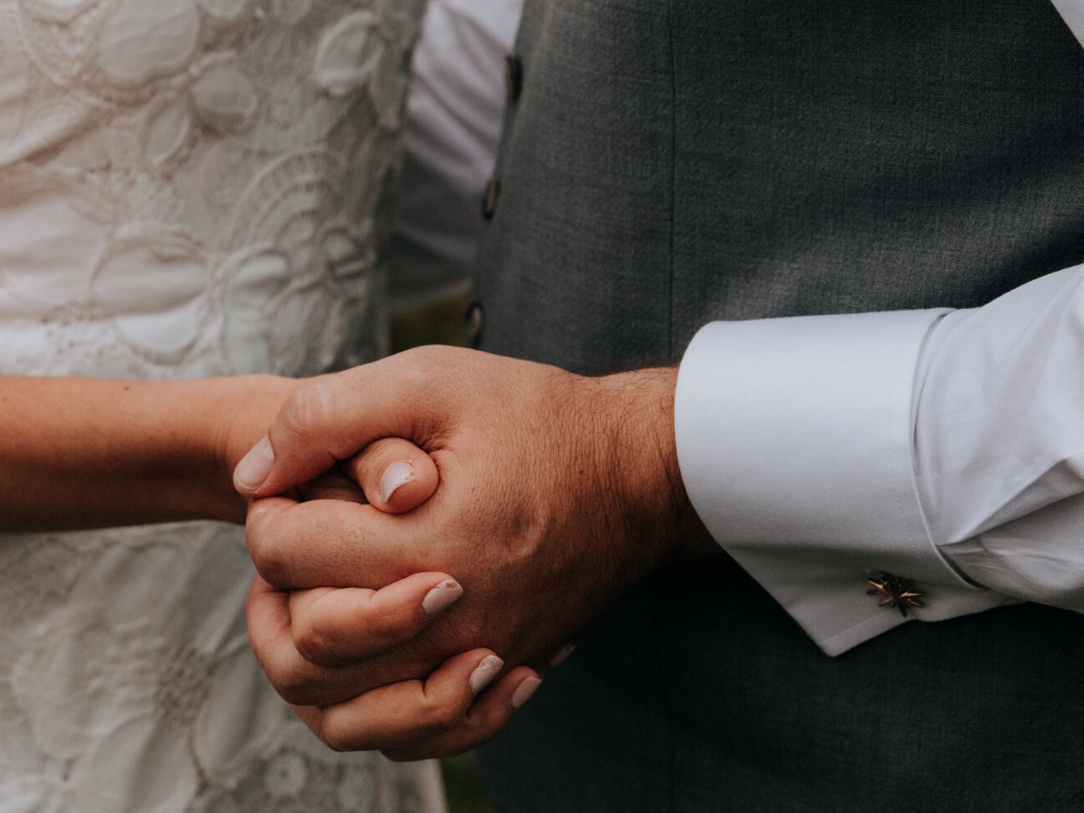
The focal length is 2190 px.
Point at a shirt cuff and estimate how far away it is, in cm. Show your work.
Location: (815, 466)
Edges: (753, 321), (886, 628)
Size in the image = sqrt((886 - 753)^2 + (628 - 321)^2) = 335 px
Actual size ≈ 8.8 cm
Depth = focal length * actual size / size in the image = 2190 * 8.8 / 335 = 57.5 cm
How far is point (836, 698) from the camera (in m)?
0.62
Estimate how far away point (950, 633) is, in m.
0.60
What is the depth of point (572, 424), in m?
0.58
